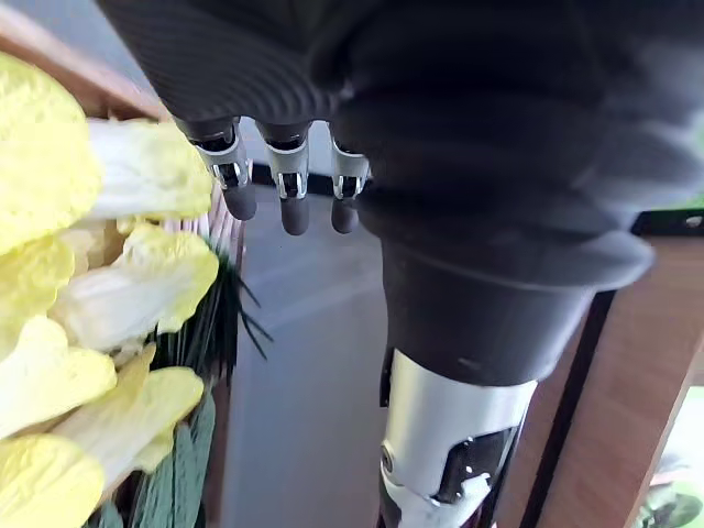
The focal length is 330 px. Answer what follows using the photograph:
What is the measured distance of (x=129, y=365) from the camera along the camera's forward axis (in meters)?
0.297

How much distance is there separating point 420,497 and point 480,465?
0.020m

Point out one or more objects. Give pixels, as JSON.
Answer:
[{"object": "cabbages", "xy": [131, 275]}]

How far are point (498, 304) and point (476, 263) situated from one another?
0.010m

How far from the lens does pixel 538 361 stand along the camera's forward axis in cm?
7.5

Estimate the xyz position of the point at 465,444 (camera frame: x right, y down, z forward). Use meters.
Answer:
(0.027, 0.042, 0.083)

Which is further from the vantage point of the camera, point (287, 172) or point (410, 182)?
point (287, 172)

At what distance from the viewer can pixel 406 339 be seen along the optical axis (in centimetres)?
7.9

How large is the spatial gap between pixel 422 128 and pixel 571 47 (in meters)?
0.021

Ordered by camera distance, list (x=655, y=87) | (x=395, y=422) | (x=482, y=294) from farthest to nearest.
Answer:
1. (x=395, y=422)
2. (x=482, y=294)
3. (x=655, y=87)

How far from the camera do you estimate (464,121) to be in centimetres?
5.1

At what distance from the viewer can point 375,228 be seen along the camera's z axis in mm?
67

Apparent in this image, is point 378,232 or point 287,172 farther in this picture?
point 287,172

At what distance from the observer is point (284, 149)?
15.1 cm

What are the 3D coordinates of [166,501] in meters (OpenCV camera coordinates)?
(-0.235, 0.276, 0.412)

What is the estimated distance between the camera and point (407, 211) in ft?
0.198

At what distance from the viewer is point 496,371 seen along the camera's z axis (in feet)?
0.237
